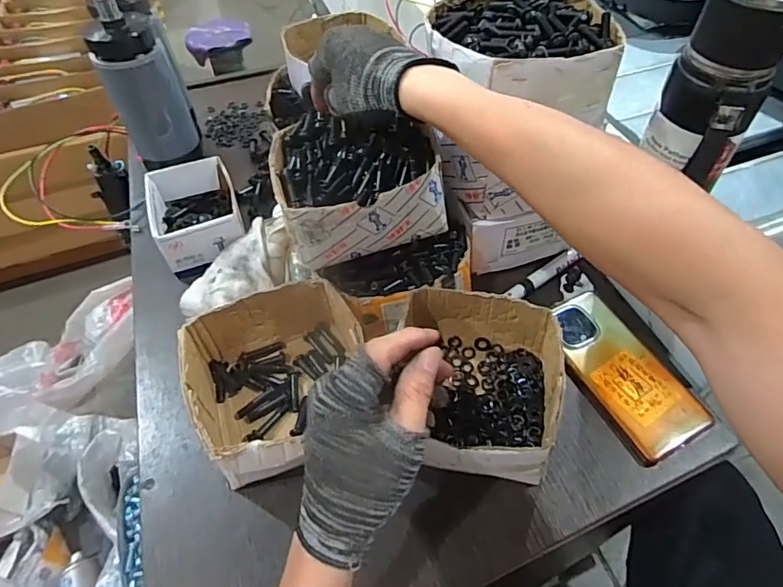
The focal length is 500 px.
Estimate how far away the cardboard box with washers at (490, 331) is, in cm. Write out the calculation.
Opposite edges: (481, 292), (481, 475)
Real size parallel to the image plane ≈ 15.8 cm
Size in the image = 475 - 292 = 183 px
Depth = focal length * real size / size in the image = 500 * 15.8 / 183 = 43.2 cm
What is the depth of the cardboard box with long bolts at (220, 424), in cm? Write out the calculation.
Opposite edges: (186, 408), (362, 336)
Real size parallel to the image plane ≈ 16.8 cm
Size in the image = sqrt((362 - 186)^2 + (408 - 336)^2) = 190 px
Depth = focal length * real size / size in the image = 500 * 16.8 / 190 = 44.2 cm
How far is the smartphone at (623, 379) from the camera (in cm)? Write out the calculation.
Opposite edges: (570, 299), (681, 446)
Real size parallel to the image plane ≈ 17.5 cm
Size in the image = sqrt((681 - 570)^2 + (446 - 299)^2) = 184 px
Depth = focal length * real size / size in the image = 500 * 17.5 / 184 = 47.6 cm
